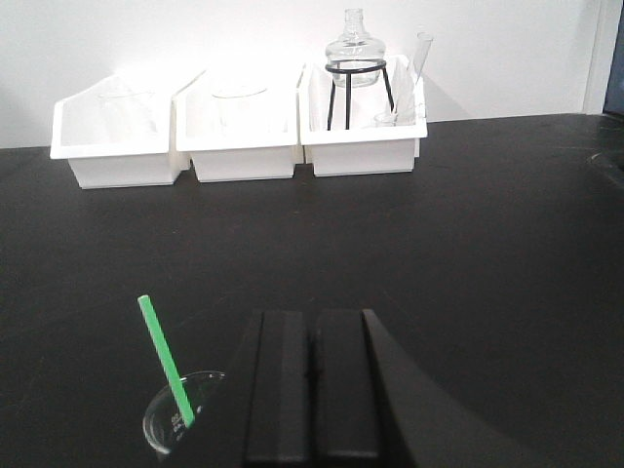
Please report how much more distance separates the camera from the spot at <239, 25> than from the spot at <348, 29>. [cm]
13.3 centimetres

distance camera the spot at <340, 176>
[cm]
63.0 centimetres

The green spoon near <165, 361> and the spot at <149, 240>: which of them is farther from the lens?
the spot at <149, 240>

